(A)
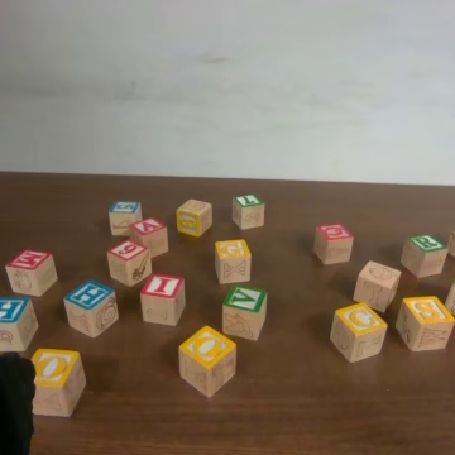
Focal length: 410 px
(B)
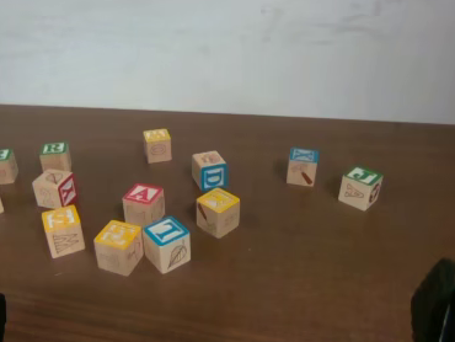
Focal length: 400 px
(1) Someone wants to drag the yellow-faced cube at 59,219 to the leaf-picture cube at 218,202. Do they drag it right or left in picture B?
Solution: Right.
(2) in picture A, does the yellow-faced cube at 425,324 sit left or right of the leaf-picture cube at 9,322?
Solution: Right.
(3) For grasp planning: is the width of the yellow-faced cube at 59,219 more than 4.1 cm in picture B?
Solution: No.
